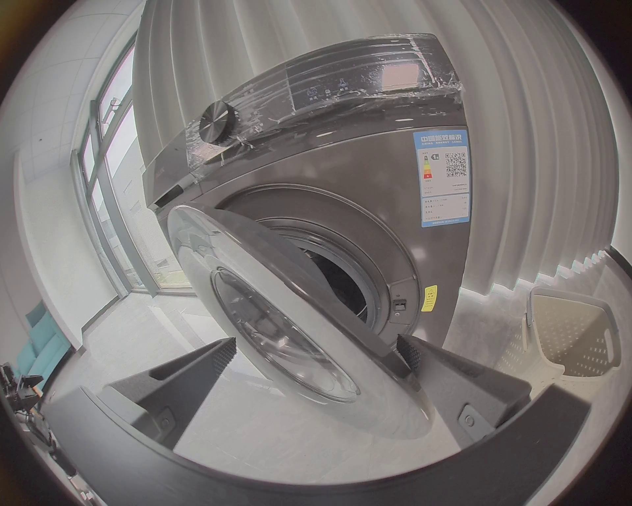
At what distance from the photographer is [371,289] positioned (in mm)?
257

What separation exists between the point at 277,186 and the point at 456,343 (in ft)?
2.720

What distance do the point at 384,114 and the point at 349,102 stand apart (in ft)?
0.124

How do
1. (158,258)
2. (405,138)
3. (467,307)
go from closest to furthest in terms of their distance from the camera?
(405,138) < (467,307) < (158,258)

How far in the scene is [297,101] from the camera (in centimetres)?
14.7

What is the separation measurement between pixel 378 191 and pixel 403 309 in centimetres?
19.6

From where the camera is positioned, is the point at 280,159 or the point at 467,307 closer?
the point at 280,159

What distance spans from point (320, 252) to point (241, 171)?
15.8 centimetres

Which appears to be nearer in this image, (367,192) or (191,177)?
(367,192)

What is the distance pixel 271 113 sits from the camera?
0.521ft

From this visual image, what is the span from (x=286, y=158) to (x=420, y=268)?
22.6 cm

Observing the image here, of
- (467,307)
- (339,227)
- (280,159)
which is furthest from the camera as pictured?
(467,307)

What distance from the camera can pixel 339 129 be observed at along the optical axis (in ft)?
0.515

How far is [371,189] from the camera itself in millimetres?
183

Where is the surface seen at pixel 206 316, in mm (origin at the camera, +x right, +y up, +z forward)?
(-843, -487, 1138)

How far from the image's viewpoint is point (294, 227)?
24.0 cm

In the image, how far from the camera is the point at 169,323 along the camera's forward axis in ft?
3.730

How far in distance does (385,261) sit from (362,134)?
0.529 feet

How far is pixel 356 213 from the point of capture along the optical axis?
0.204m

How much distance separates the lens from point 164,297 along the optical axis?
5.418ft

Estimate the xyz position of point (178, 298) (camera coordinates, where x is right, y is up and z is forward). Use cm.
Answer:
(-148.5, -50.0, 152.0)

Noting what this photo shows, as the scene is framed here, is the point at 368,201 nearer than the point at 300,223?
Yes

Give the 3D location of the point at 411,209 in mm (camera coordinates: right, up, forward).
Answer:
(112, 51, 181)
